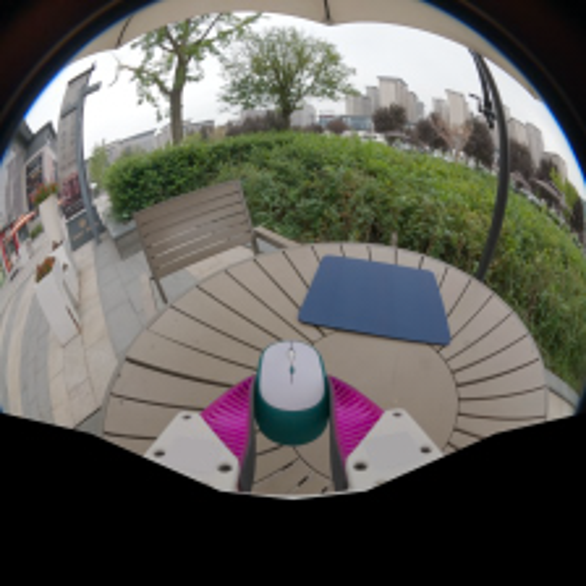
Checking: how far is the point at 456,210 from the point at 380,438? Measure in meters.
1.539 meters

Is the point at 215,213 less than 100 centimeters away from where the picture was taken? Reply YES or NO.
YES

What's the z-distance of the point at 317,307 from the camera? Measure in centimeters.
Maybe 37.2 centimeters.

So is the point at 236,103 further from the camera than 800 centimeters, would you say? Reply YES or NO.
NO

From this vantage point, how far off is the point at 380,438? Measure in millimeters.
77 millimeters from the camera.

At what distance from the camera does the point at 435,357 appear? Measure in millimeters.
I'd say 278 millimeters.

